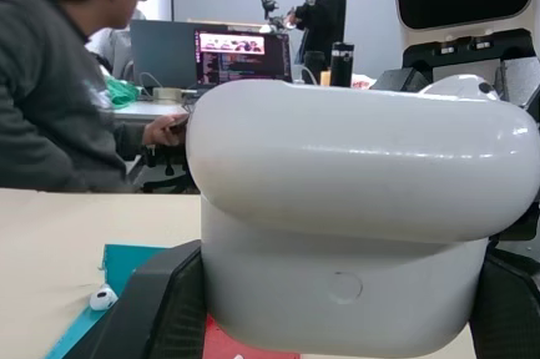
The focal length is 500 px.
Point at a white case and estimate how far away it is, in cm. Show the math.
Location: (367, 224)
Opposite edges: (200, 209), (491, 234)
Size in the image = √((491 - 200)² + (234 - 209)²) = 292 px
True size ≈ 4.9 cm
Distance from the camera = focal length · true size / size in the image = 500 · 4.9 / 292 = 8.4 cm
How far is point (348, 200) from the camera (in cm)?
7.4
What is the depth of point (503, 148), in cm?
7.2
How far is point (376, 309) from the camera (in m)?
0.088
